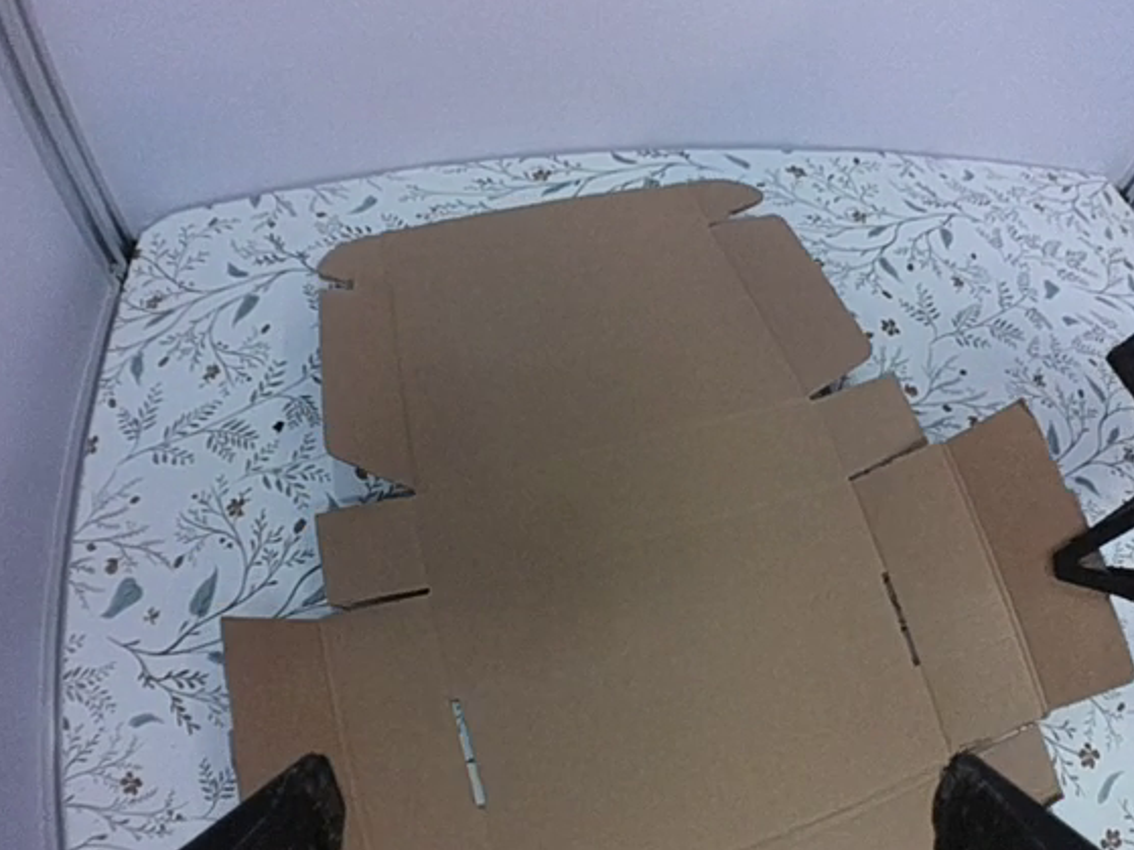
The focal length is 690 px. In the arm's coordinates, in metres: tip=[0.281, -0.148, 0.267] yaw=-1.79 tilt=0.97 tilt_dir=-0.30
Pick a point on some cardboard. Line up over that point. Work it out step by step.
Cardboard: pixel (713, 611)
Going straight down, the gripper lands at: (573, 814)
Offset right in the image: about 0.072 m
Offset up in the image: about 0.110 m
Image right, in the arm's axes = (cos(yaw), sin(yaw)) = (cos(-1.79), sin(-1.79)) = (-0.217, -0.976)
Image up, in the arm's axes = (-sin(yaw), cos(yaw)) = (0.976, -0.217)
Move = offset right * image right + offset up * image up = 0.072 * (-0.217, -0.976) + 0.110 * (0.976, -0.217) = (0.092, -0.094) m
Target = tip + move = (0.281, -0.148) + (0.092, -0.094) = (0.373, -0.242) m
Length of the move = sqrt(0.092^2 + (-0.094)^2) = 0.132 m
Lined up before the move (within 0.02 m)? 0.132 >= 0.02, so no
